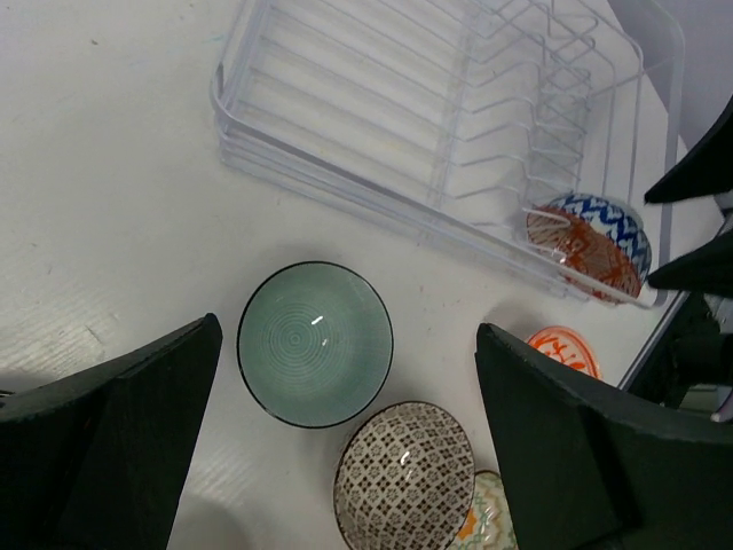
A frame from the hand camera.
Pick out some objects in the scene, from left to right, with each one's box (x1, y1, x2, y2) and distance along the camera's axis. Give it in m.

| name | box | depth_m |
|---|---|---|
| clear plastic dish rack | [211, 0, 684, 307] | 0.447 |
| green plate | [237, 262, 393, 427] | 0.344 |
| brown patterned bowl | [333, 402, 474, 550] | 0.344 |
| orange and white bowl | [527, 325, 602, 379] | 0.426 |
| brown patterned bowl | [527, 206, 641, 304] | 0.387 |
| blue and white bowl | [546, 192, 652, 283] | 0.357 |

